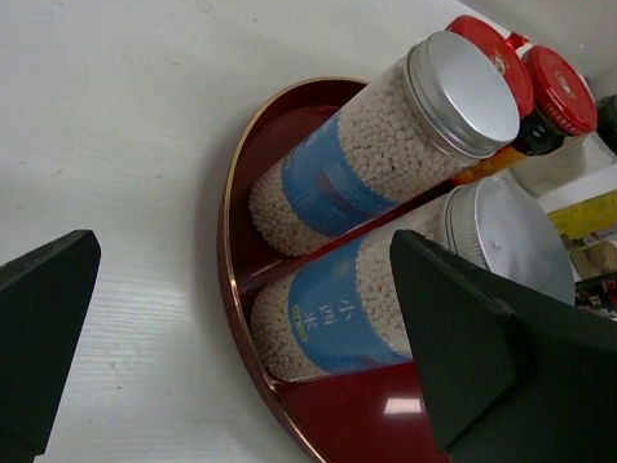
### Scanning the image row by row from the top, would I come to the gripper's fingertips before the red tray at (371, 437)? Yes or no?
yes

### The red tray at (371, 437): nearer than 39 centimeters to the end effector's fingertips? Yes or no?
yes

